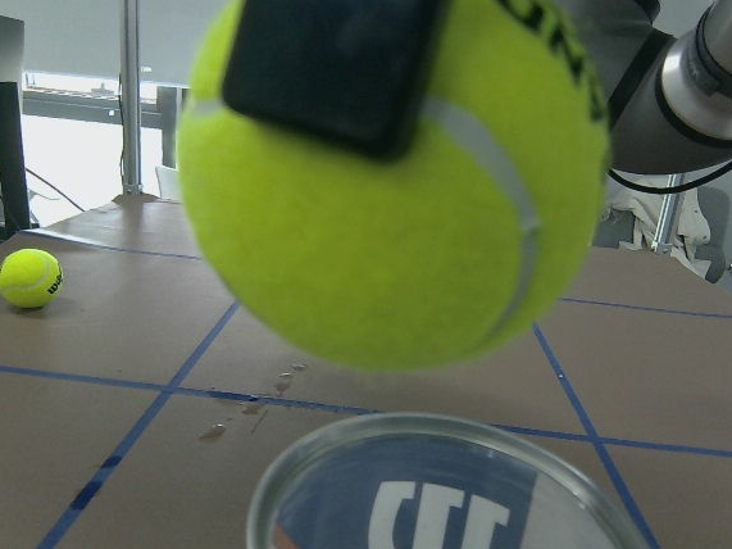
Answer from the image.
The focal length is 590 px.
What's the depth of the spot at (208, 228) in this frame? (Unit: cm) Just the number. 8.7
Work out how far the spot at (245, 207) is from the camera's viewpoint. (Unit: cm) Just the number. 8.0
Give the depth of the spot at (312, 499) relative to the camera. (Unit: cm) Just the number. 43.6
